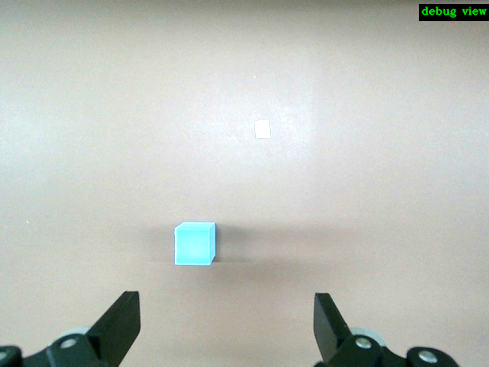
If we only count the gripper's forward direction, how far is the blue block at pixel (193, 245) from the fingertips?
About 12.5 inches.
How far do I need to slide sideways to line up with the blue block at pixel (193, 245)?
Left 3.1 inches.
